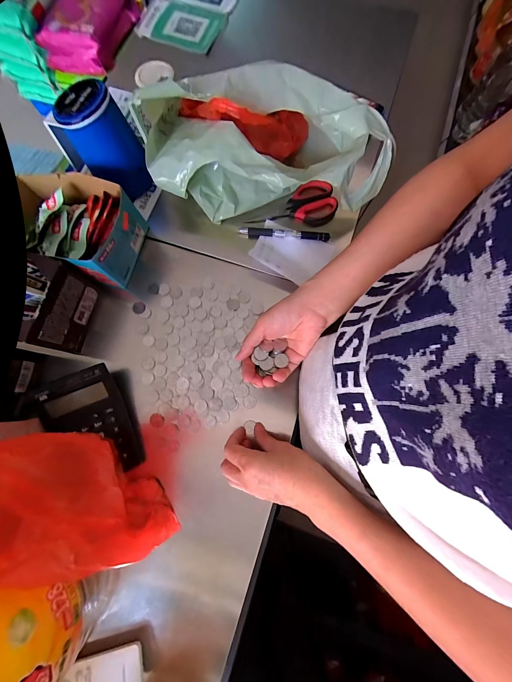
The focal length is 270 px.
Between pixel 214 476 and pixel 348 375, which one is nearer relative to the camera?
pixel 348 375

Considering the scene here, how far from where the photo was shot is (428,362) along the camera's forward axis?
0.15 meters

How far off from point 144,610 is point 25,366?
0.52 metres

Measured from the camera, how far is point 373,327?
0.679 feet

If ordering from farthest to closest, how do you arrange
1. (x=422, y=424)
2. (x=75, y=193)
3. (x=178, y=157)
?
1. (x=75, y=193)
2. (x=178, y=157)
3. (x=422, y=424)

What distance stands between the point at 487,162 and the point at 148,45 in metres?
0.65

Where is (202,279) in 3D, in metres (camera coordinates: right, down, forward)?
(-0.080, -0.092, 0.399)

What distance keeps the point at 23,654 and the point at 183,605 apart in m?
0.47

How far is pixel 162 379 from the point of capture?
37.0 centimetres

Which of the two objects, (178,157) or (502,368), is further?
(178,157)

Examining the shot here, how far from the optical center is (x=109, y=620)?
46.8 cm

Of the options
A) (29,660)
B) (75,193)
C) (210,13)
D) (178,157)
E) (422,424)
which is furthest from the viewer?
(210,13)

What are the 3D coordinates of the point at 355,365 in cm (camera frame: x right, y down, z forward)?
(8.2, 2.0, 21.9)

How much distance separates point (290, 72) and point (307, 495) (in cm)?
50.0

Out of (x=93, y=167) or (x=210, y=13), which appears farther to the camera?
(x=210, y=13)

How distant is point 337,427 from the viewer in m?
0.27

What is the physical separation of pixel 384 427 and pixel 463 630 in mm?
156

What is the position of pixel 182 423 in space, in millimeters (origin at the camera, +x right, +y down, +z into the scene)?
(-99, 112, 357)

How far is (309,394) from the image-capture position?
300mm

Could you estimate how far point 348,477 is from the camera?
27.2 centimetres

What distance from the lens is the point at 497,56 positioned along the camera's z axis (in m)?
1.13

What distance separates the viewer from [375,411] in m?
0.20

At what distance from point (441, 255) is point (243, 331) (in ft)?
0.85
